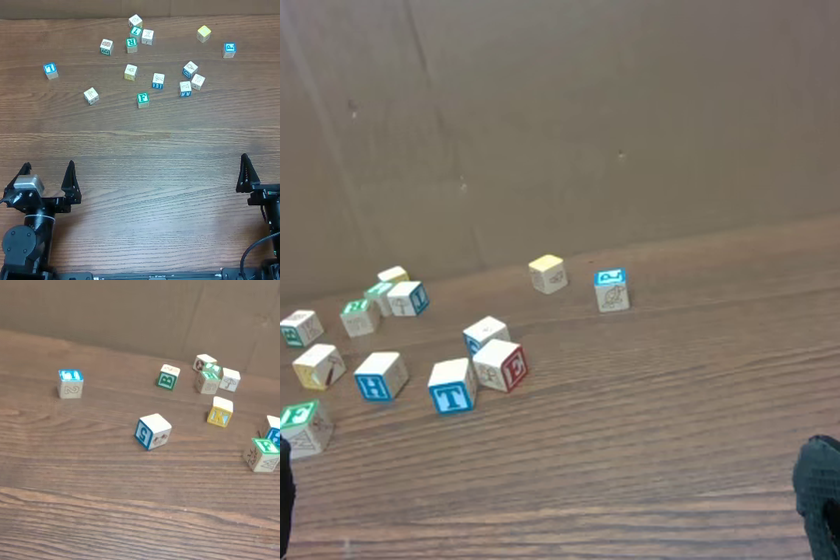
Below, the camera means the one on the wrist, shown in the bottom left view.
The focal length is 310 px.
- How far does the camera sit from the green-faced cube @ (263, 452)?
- 14.6 in
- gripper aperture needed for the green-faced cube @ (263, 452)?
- 1.5 in
